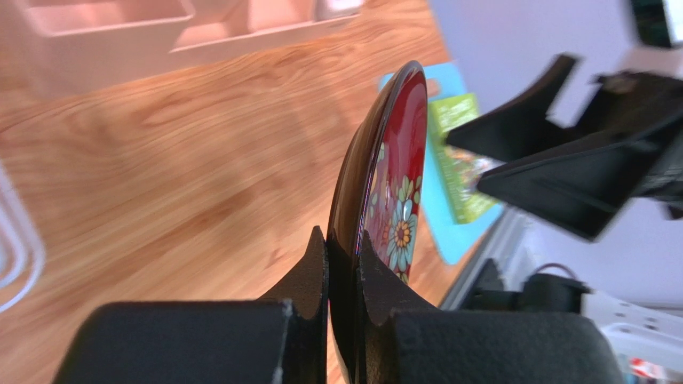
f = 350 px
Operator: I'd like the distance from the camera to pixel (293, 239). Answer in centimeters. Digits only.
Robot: 34.7
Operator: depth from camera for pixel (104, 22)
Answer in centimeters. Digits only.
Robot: 26.1
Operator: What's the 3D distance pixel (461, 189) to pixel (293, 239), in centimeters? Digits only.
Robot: 30.4
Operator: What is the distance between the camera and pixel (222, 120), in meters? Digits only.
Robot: 0.317
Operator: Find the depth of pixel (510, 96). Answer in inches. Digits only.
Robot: 25.2
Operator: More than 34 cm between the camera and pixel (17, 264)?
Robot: no
